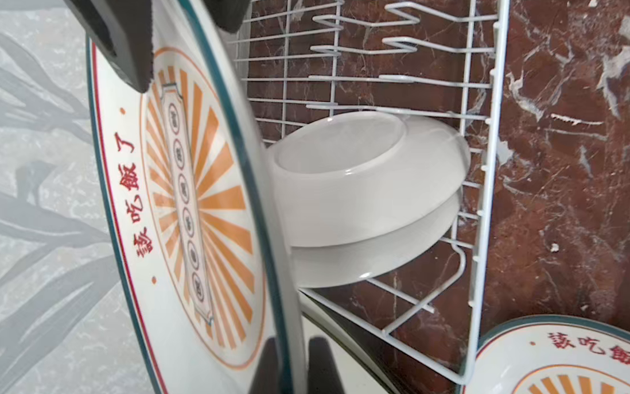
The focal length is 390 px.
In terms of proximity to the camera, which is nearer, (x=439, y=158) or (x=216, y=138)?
(x=216, y=138)

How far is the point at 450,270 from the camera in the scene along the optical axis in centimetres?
37.8

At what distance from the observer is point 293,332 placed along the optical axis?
0.265ft

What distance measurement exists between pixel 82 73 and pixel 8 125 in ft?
0.311

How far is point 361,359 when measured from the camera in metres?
0.412

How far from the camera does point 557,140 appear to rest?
0.302 meters

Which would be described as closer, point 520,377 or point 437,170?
point 437,170

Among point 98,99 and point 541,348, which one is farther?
point 541,348

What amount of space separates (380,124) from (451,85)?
77 millimetres

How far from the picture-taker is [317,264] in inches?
10.05

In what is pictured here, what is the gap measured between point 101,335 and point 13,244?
0.565 feet

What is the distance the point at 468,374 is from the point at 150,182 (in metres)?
0.232

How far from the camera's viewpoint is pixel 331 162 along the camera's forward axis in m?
0.289

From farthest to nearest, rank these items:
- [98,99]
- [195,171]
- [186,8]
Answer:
[98,99] > [195,171] > [186,8]

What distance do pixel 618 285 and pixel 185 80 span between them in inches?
12.57

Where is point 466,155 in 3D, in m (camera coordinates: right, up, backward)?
(0.110, 0.030, -0.286)

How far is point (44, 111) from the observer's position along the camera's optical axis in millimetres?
433

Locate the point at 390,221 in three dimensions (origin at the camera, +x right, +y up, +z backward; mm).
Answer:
(47, -13, -248)

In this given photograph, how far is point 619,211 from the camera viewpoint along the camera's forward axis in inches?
11.17

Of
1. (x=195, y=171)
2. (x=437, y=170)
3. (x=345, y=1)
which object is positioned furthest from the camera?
(x=345, y=1)

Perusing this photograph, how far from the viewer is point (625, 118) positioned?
271 millimetres

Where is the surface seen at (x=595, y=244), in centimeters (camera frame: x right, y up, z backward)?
(20.3, -3.0, -29.6)

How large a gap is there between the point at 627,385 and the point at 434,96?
0.788 feet
